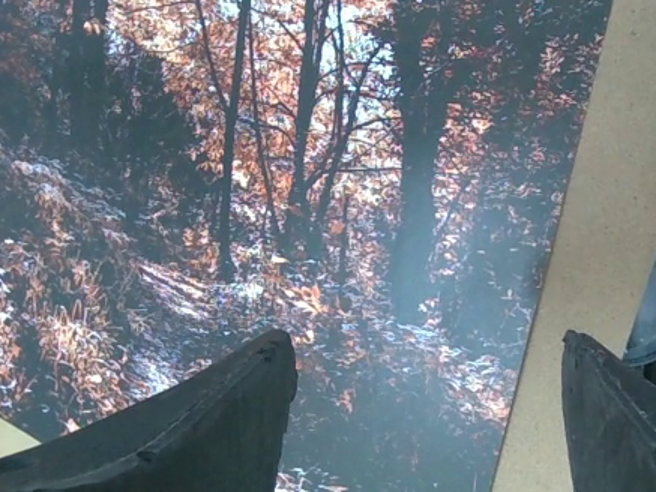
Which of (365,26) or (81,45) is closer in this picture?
(365,26)

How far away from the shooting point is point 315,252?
0.781 ft

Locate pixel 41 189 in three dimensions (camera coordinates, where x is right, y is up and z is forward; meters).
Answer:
(-0.127, 0.025, 0.321)

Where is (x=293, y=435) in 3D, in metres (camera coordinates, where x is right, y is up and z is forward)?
(-0.012, -0.074, 0.253)

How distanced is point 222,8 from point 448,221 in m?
0.12

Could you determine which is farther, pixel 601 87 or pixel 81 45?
pixel 81 45

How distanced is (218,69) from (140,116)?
0.04 m

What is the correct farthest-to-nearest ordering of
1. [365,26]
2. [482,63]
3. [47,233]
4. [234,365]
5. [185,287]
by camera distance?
[47,233], [185,287], [365,26], [482,63], [234,365]

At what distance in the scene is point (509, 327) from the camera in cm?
19.6

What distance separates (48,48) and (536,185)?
8.93 inches

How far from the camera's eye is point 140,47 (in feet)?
0.91

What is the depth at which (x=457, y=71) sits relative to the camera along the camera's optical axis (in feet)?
0.65

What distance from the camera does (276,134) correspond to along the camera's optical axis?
9.56 inches

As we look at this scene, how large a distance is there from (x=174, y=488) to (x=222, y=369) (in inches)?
1.29

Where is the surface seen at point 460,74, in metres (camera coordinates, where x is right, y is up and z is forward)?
(0.041, 0.053, 0.198)

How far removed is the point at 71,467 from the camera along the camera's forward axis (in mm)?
78

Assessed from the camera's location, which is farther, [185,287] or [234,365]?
[185,287]

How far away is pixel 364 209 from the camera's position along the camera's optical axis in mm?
225

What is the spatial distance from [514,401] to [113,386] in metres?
0.19

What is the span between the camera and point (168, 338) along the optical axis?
11.26 inches

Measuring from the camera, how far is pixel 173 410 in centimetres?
10.0

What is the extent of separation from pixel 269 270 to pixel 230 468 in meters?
0.14

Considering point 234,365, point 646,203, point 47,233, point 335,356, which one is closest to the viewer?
point 234,365
